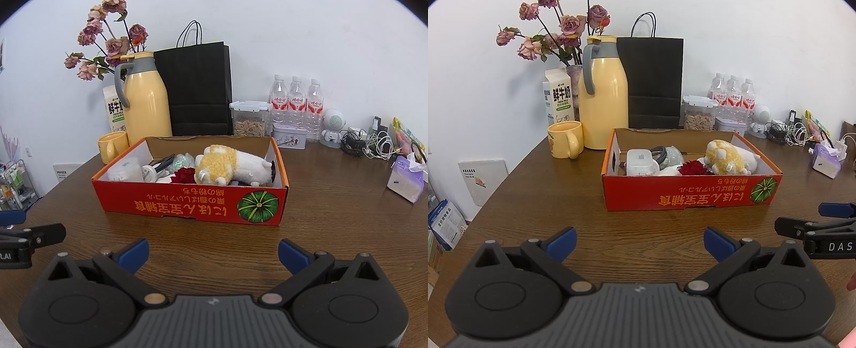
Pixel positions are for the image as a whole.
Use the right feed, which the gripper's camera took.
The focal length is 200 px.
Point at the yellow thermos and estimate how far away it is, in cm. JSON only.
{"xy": [603, 96], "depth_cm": 46.7}
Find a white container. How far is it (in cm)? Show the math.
Location: (641, 160)
Edge pixels: (626, 162), (656, 162)
Apparent size = 656 - 626 = 30 px
Actual size ≈ 4.8 cm
Depth = focal length × actual size / apparent size = 200 × 4.8 / 30 = 32.0 cm
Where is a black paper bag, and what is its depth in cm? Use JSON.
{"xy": [655, 80], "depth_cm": 57.7}
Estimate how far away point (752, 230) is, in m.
0.291
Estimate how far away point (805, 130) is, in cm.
63.8
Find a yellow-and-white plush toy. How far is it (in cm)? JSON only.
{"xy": [730, 156], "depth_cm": 31.5}
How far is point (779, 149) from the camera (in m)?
0.615
